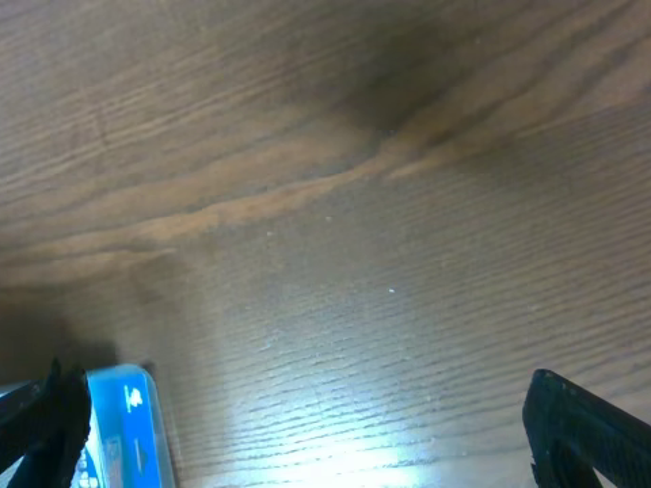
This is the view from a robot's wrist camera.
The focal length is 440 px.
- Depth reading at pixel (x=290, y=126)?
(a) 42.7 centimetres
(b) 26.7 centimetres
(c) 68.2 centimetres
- (b)
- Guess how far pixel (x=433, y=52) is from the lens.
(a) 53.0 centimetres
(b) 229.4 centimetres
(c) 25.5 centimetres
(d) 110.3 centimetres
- (c)
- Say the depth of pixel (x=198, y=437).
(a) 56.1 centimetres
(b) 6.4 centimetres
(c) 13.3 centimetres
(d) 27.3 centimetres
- (d)
